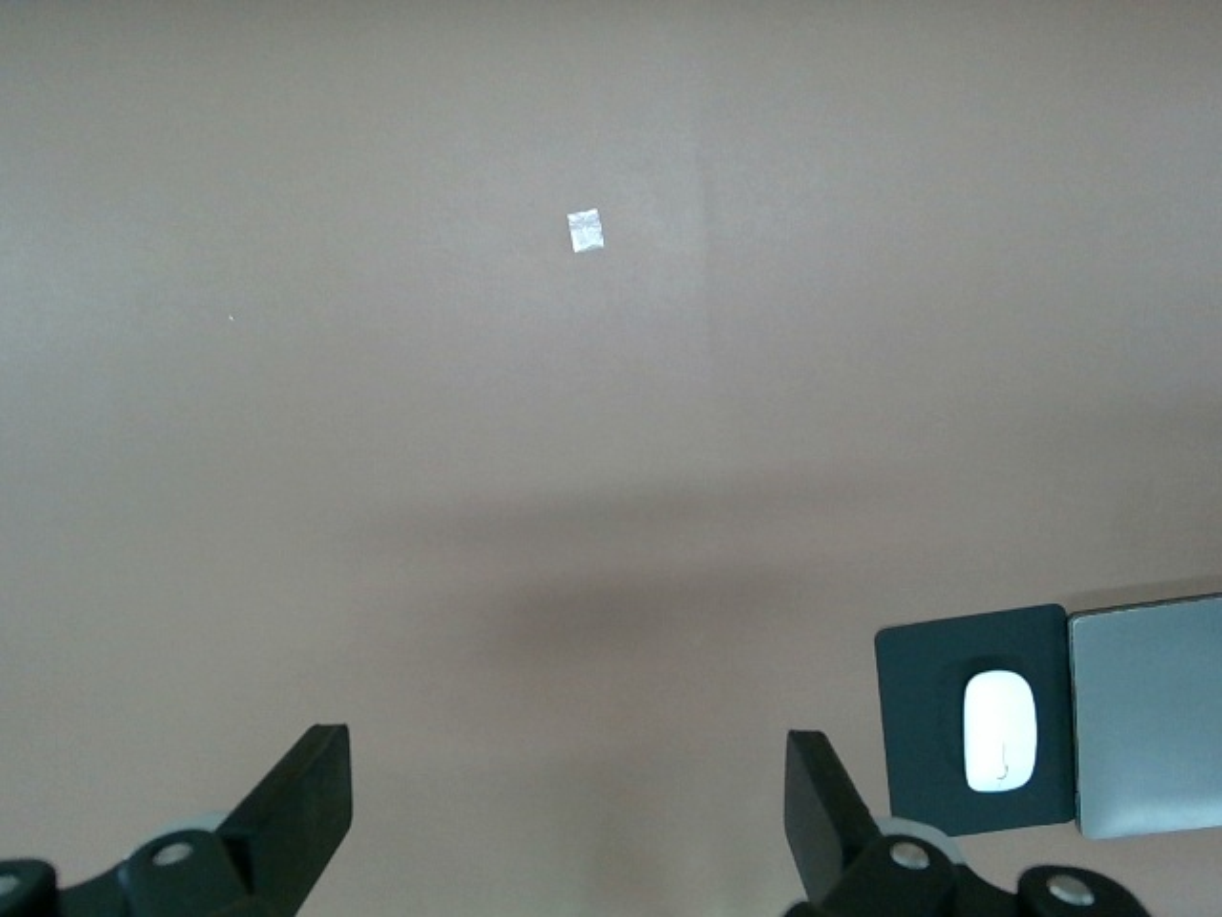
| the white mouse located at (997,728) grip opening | 6.1 centimeters. |
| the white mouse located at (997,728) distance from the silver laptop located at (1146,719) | 13.2 centimeters. |
